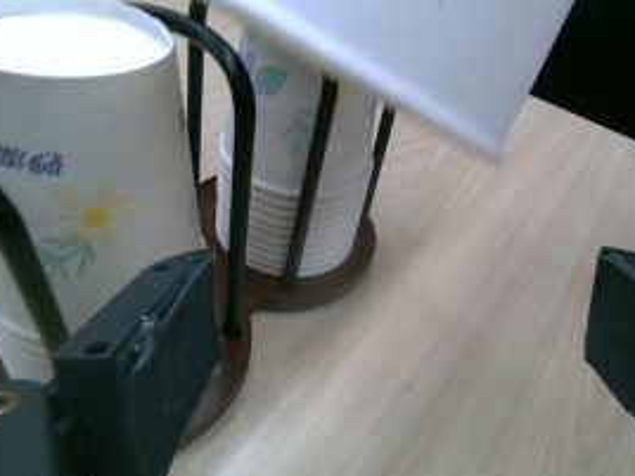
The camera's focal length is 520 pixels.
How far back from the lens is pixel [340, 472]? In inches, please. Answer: It's roughly 7.7 inches from the lens.
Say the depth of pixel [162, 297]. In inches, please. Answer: Somewhere near 3.0 inches.
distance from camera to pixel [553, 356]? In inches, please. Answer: The camera is 10.1 inches from pixel [553, 356].
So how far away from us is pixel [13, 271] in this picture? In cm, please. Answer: I'd estimate 11.6 centimetres.
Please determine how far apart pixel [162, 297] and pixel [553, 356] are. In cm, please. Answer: About 23.8 centimetres, straight-line.
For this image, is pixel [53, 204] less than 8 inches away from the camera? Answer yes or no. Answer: Yes.
